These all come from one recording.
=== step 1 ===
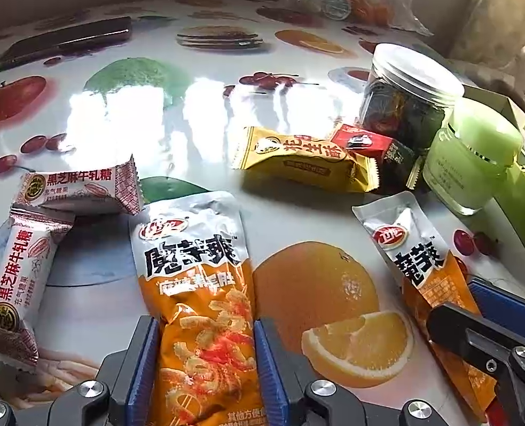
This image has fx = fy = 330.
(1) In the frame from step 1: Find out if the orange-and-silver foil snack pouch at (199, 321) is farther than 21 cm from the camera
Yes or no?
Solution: No.
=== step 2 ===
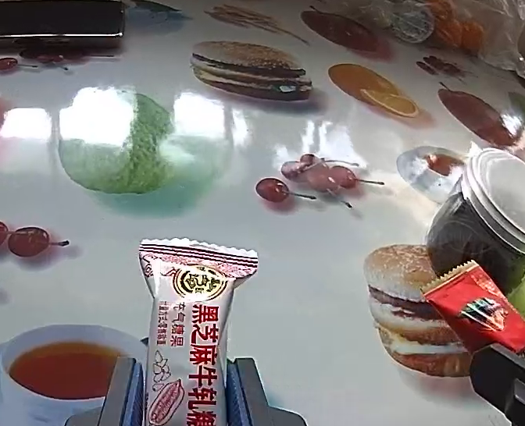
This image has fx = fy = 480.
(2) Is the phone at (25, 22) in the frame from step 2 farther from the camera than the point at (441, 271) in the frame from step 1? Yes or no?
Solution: Yes.
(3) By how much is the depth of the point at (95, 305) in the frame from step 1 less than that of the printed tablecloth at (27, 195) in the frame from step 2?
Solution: 9.8 cm.
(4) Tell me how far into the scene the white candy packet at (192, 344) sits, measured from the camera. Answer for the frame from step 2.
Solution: Around 11.4 cm.
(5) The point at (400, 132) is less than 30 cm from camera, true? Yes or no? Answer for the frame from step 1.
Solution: Yes.
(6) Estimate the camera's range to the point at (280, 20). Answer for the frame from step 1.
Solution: Around 39.6 cm.
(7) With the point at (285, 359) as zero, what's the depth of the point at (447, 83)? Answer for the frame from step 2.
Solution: Around 25.2 cm.
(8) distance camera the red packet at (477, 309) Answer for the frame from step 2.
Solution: Around 16.0 cm.
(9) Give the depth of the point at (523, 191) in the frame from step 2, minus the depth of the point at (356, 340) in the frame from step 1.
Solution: 10.6 cm.
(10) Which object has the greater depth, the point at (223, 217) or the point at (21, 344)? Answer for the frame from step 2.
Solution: The point at (223, 217).
